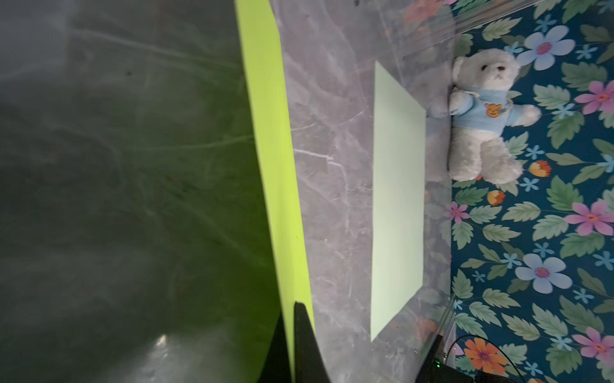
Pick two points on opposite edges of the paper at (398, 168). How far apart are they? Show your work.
Physical size ~ 30.7 cm
Opposite edges: (396, 313), (400, 85)
Apparent size = sqrt((400 - 396)**2 + (313 - 85)**2) = 228 px
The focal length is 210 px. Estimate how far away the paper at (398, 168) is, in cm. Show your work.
Distance from the camera = focal length * physical size / apparent size = 210 * 30.7 / 228 = 28.3 cm
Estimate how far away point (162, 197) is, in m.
0.094
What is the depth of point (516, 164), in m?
0.514
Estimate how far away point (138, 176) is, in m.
0.088
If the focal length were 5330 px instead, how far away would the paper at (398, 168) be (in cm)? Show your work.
Distance from the camera = focal length * physical size / apparent size = 5330 * 30.7 / 228 = 717.7 cm
